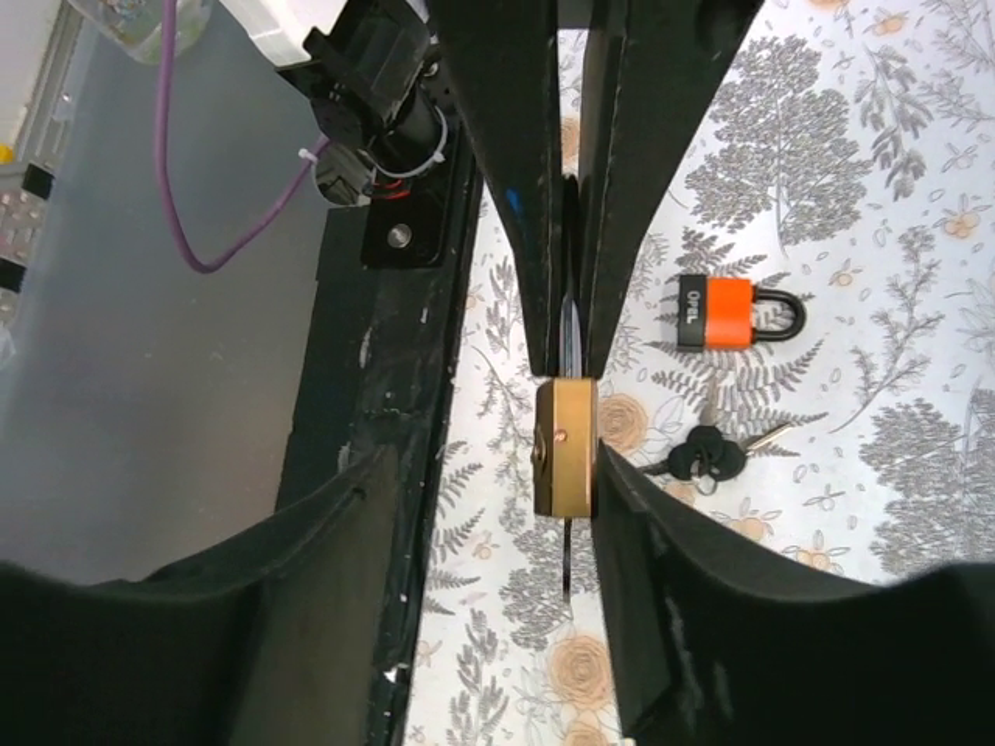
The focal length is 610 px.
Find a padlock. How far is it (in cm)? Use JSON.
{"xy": [712, 303], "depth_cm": 35.7}
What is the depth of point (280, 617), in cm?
6.5
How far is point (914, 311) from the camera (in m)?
0.340
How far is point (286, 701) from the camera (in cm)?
6.8
